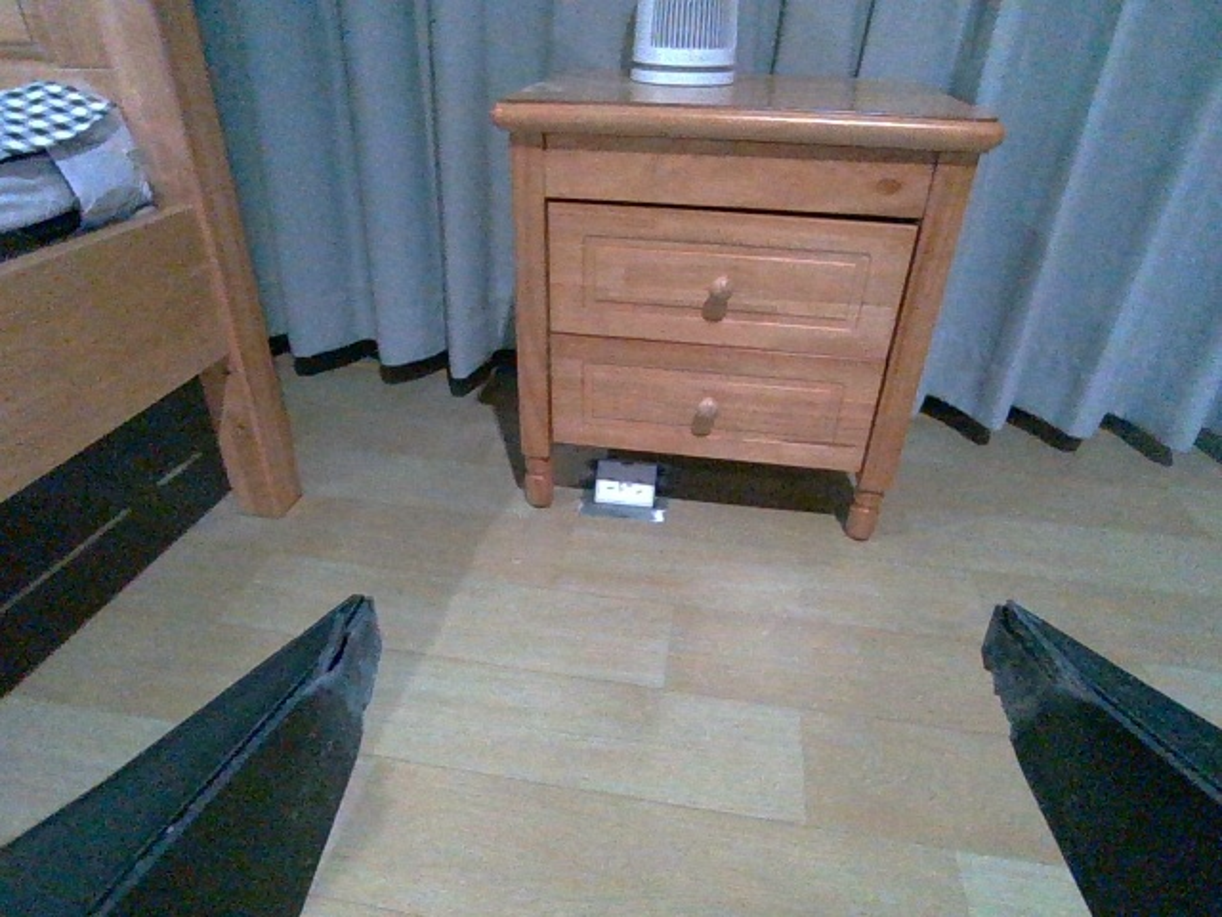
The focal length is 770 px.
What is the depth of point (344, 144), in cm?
108.1
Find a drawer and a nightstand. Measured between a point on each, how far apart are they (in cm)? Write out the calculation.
Drawer: pixel (799, 285), depth ≈ 77.3 cm
Nightstand: pixel (736, 249), depth ≈ 76.6 cm
Offset across the image ≈ 7.4 cm
Depth offset = 77.3 - 76.6 = 0.7 cm
Distance = √(offset across the image² + depth offset²) = √(7.4² + 0.7²) = 7.4 cm
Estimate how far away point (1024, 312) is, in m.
1.031
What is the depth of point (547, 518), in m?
0.965
